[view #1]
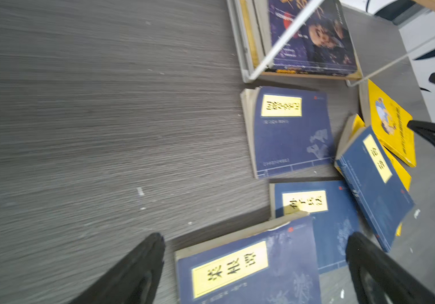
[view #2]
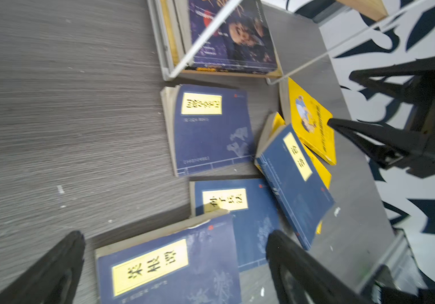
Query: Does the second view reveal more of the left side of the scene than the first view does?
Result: no
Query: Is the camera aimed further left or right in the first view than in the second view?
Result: left
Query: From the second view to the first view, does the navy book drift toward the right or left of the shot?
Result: right
